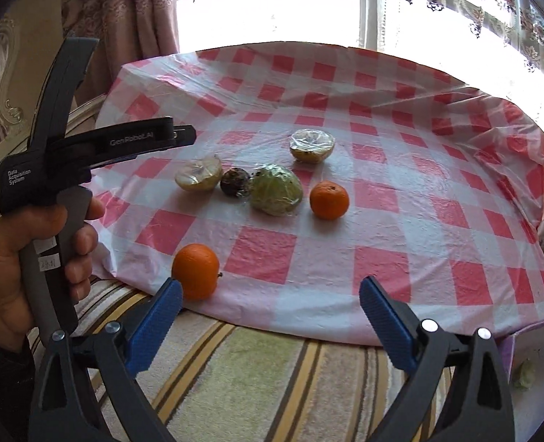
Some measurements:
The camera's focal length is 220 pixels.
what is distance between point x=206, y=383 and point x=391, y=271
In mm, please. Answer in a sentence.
In the real scene, point x=206, y=383 and point x=391, y=271 are separated by 176 millimetres, point to point.
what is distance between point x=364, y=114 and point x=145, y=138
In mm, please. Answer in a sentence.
In the real scene, point x=364, y=114 and point x=145, y=138 are separated by 503 millimetres, point to point.
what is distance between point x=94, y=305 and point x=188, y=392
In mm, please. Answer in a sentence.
In the real scene, point x=94, y=305 and point x=188, y=392 are separated by 128 millimetres, point to point.
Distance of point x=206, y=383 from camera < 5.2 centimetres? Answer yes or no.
no
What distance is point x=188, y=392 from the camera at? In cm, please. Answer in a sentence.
From the lens, point x=188, y=392 is about 10.3 centimetres away.
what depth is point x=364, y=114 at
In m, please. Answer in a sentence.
From the viewpoint of this photo, point x=364, y=114 is 0.465 metres away.
